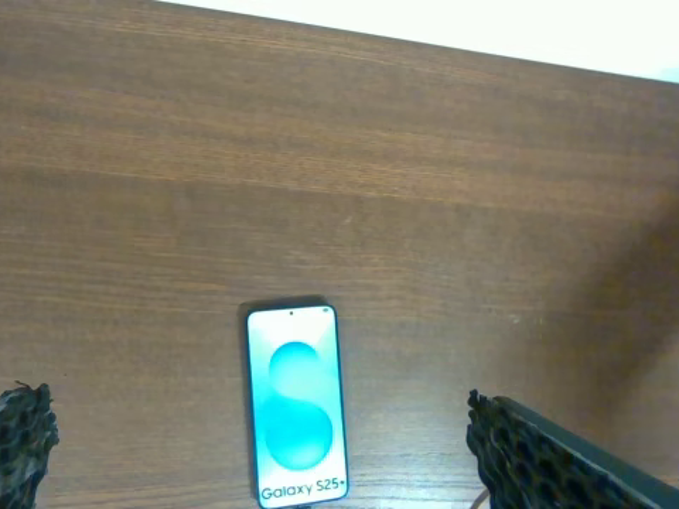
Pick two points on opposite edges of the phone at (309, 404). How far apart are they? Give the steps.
Physical size ≈ 7.4 cm
Edge pixels: (252, 408), (342, 402)
Apparent size = sqrt((342 - 252)^2 + (408 - 402)^2) = 90 px
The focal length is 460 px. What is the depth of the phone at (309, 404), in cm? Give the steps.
Depth = focal length * physical size / apparent size = 460 * 7.4 / 90 = 37.8 cm
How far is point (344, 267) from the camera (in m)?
0.394
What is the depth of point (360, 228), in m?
0.400
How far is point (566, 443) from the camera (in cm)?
7.5
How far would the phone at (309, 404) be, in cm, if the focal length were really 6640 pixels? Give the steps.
Depth = focal length * physical size / apparent size = 6640 * 7.4 / 90 = 546.0 cm
